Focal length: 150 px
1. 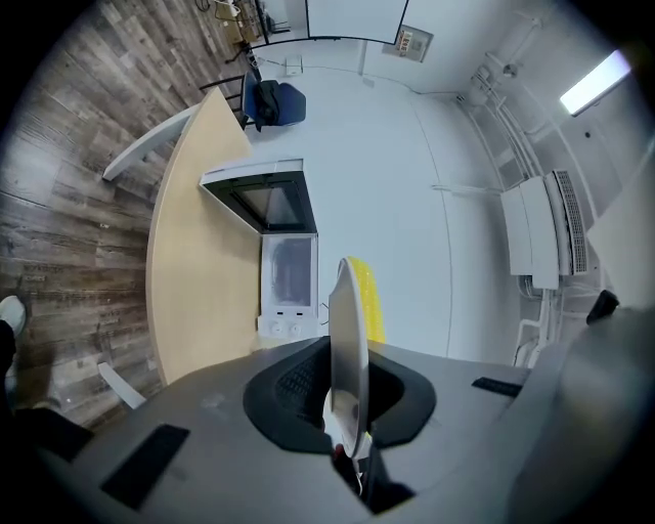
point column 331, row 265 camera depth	110 cm
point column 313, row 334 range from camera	51 cm
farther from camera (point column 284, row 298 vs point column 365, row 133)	point column 365, row 133
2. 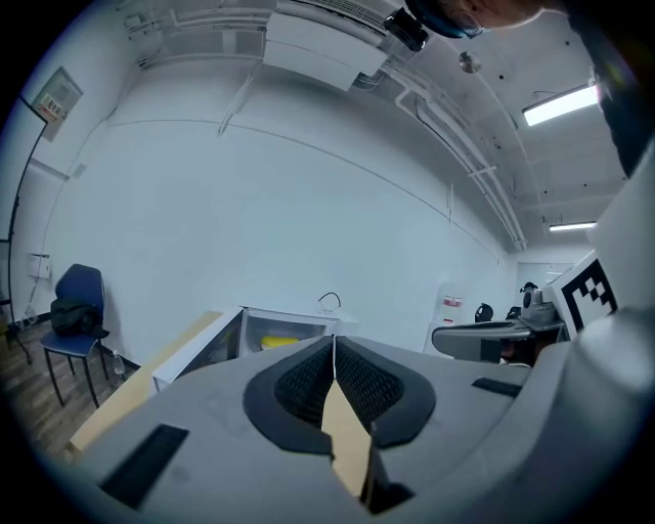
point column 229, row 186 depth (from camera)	84 cm
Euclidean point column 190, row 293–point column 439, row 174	285 cm
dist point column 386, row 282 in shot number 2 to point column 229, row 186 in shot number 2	138 cm
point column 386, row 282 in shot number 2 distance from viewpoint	127 cm
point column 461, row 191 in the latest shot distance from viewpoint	187 cm
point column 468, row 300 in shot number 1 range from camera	112 cm
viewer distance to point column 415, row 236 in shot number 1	113 cm
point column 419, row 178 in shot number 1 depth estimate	116 cm
